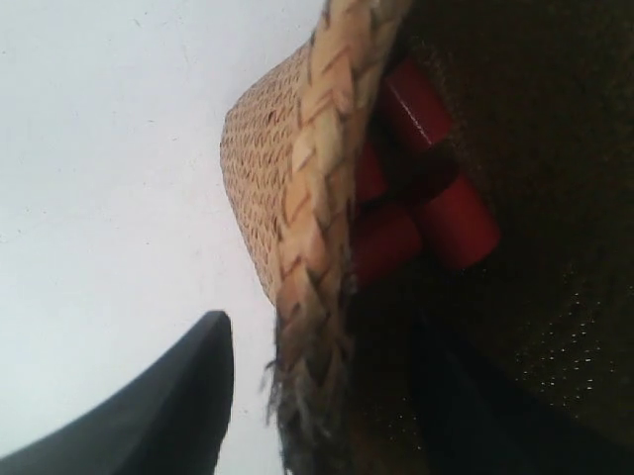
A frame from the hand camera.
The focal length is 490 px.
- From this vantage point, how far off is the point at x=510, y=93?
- 29.6 centimetres
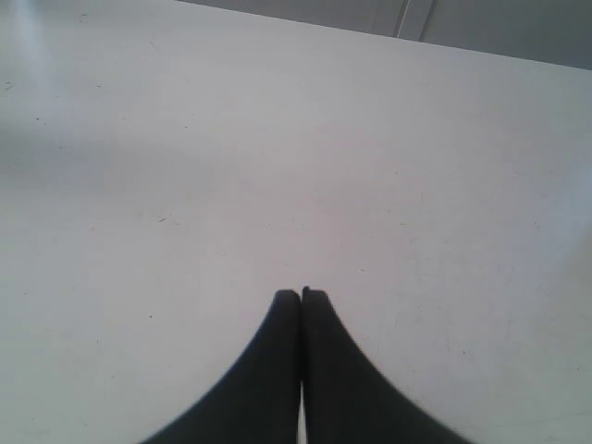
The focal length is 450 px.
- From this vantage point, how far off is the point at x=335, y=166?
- 41.5 centimetres
